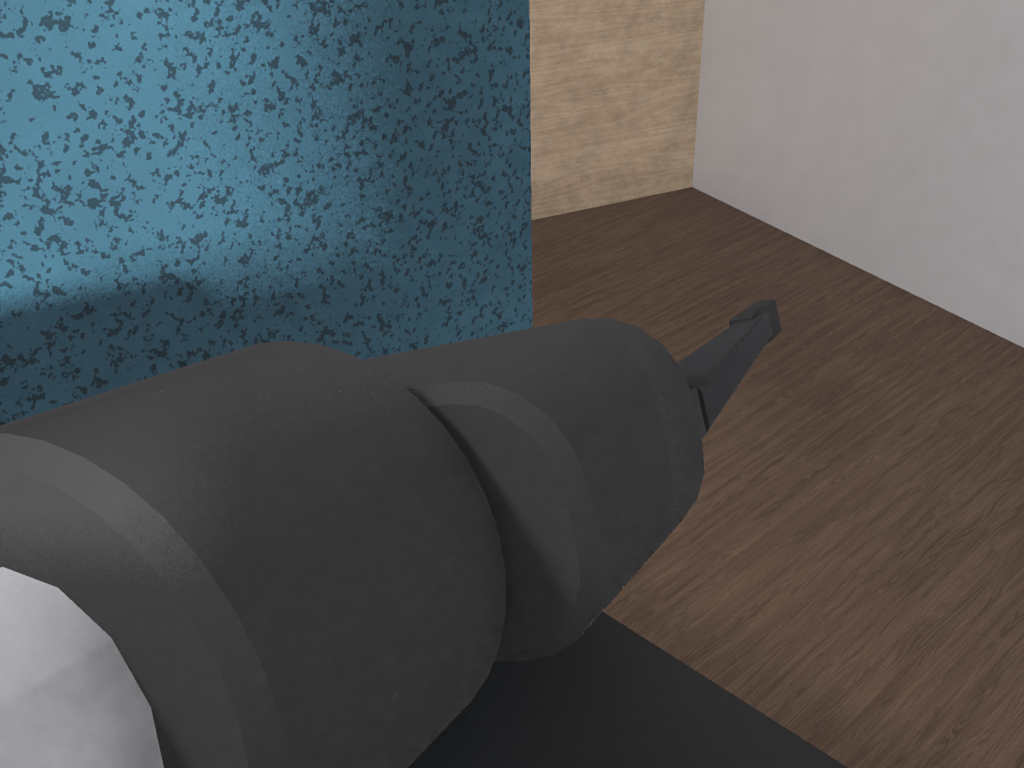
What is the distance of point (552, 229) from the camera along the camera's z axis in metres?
3.330

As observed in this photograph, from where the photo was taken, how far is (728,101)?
3.367 m

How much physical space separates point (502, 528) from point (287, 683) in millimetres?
53

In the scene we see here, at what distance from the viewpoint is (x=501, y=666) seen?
0.458 metres

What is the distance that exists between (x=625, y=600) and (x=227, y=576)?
1.763 meters

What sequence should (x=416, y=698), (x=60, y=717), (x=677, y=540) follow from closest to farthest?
(x=60, y=717)
(x=416, y=698)
(x=677, y=540)

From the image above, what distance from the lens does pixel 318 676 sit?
0.122 m

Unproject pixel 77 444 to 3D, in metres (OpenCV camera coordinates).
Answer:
(-0.050, 0.007, 0.123)

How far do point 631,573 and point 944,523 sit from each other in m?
2.000

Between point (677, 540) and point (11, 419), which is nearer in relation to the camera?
point (11, 419)

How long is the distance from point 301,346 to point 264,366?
12mm

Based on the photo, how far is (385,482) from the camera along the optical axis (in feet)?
0.475

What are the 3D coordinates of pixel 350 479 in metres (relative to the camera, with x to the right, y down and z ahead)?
(-0.021, 0.012, 0.140)

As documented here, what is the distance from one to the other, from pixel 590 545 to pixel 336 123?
0.785 feet

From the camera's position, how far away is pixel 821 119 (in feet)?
9.917

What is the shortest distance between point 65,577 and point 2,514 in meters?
0.011

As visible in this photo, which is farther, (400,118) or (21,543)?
(400,118)

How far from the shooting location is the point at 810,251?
314.2 centimetres

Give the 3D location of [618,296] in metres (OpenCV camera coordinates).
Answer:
(0.288, -0.236, 2.895)

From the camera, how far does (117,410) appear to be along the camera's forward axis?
134 millimetres

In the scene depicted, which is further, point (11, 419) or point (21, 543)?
point (11, 419)

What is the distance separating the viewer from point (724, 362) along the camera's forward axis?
23.9 cm

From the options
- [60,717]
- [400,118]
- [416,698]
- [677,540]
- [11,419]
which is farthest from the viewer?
[677,540]
